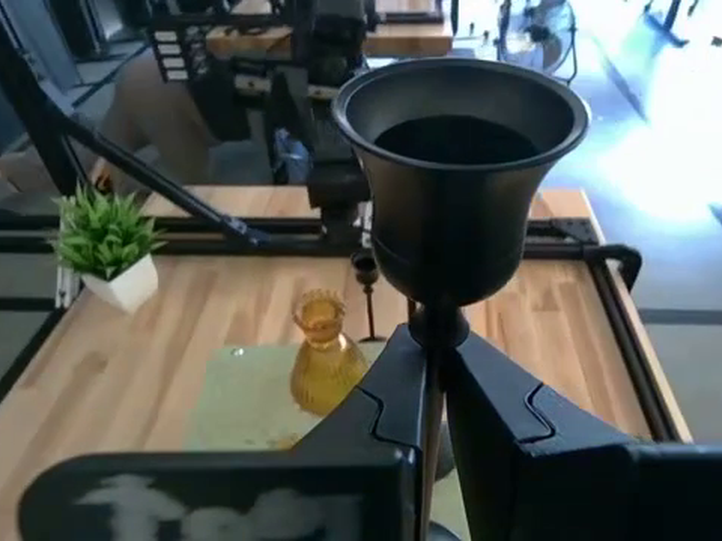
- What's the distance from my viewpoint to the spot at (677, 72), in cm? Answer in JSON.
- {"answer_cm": 338.0}
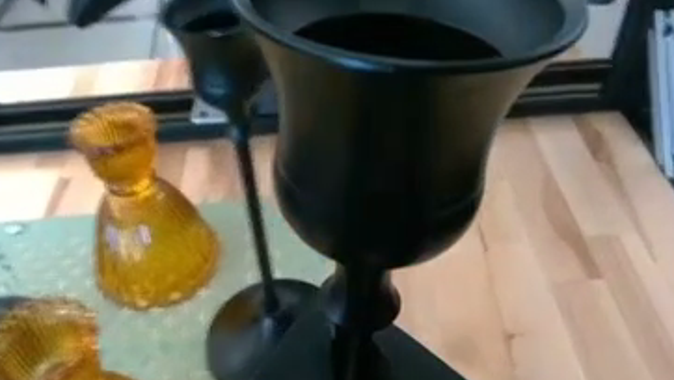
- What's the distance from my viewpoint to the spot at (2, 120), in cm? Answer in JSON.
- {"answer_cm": 61.9}
